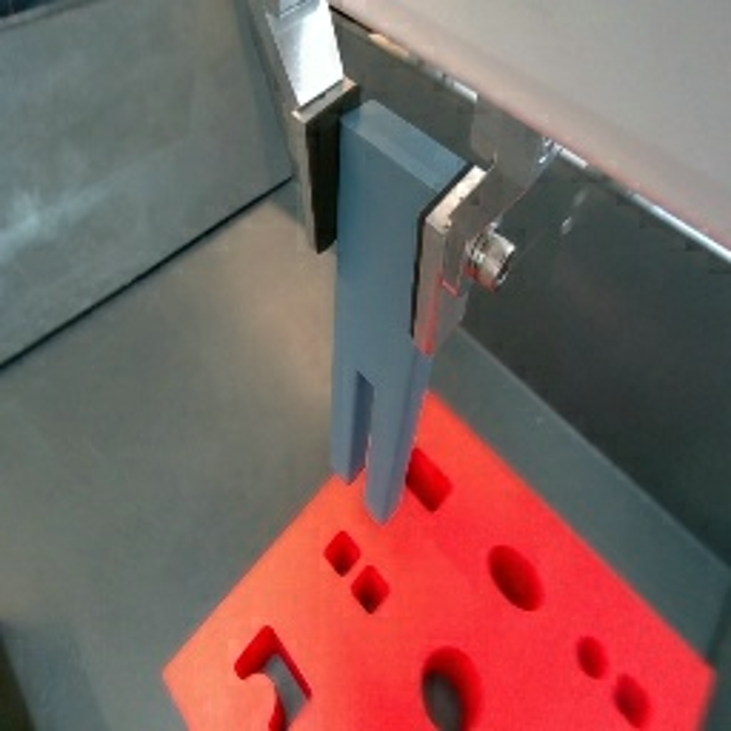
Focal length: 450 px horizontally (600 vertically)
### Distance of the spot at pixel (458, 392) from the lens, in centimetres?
41 cm

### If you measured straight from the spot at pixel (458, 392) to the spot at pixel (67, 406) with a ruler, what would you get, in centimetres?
35 cm

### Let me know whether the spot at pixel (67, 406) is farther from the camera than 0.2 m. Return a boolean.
true

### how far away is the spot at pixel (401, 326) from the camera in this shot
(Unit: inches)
6 in

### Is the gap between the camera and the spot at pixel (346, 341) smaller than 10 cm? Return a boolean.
false

